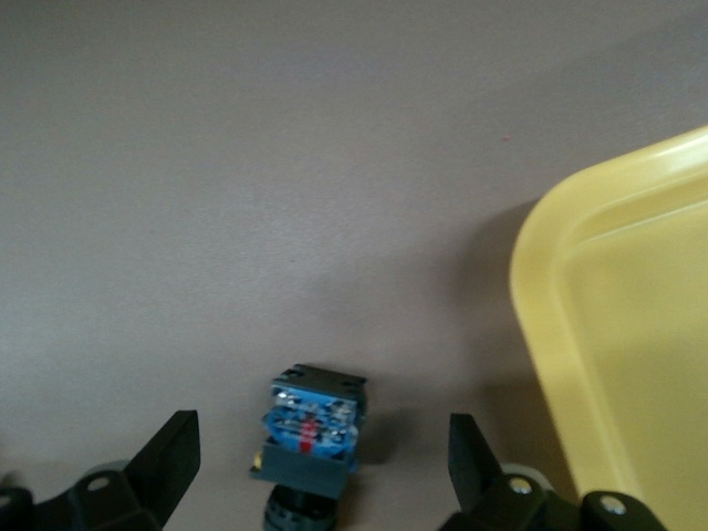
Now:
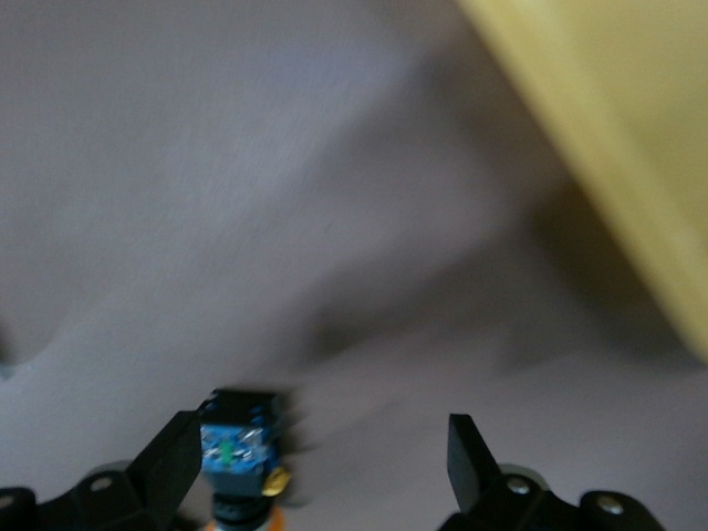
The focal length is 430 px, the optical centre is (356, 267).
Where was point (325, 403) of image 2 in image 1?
out of view
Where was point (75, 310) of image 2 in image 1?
hidden
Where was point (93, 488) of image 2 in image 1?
on the gripper
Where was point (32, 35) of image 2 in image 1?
[189, 277]
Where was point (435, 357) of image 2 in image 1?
out of view
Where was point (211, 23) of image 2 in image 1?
[344, 334]
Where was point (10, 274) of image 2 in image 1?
[60, 445]
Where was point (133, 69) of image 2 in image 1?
[260, 337]
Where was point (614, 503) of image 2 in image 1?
on the gripper
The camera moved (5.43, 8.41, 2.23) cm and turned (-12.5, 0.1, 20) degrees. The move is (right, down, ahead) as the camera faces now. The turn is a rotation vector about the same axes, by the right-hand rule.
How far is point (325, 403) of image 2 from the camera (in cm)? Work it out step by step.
In image 1: out of view, so can't triangulate
Estimated depth ≈ 21.3 cm
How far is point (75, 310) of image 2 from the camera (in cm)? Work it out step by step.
In image 1: hidden, so can't triangulate
Estimated depth ≈ 21.3 cm
